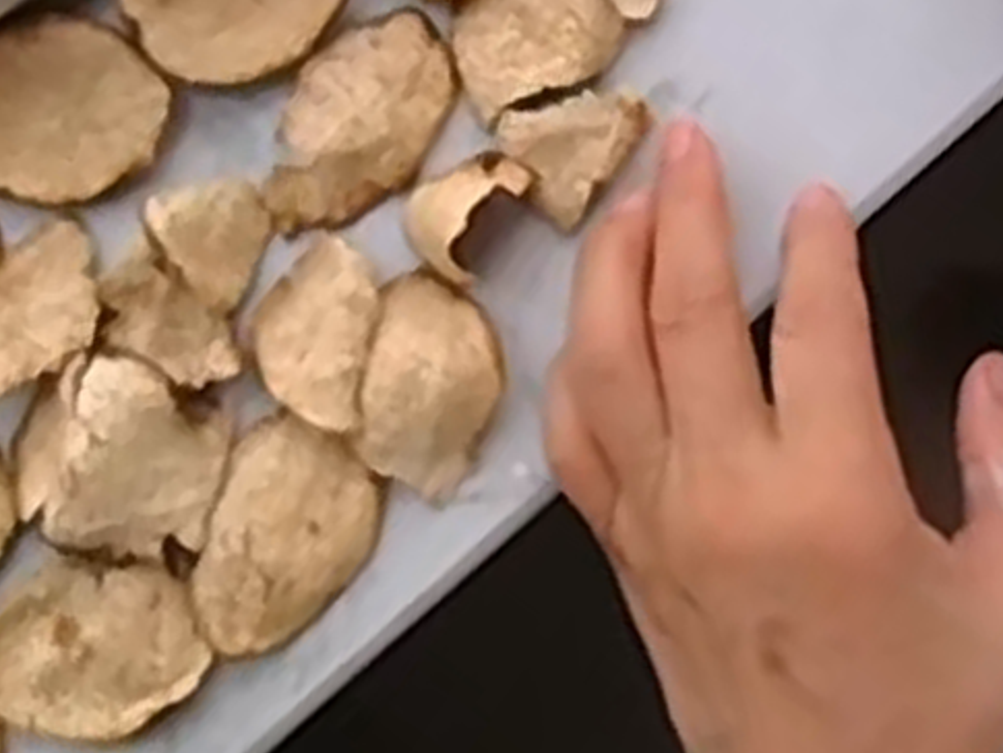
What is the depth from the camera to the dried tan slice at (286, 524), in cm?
35.7
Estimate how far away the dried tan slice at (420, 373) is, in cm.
35.8
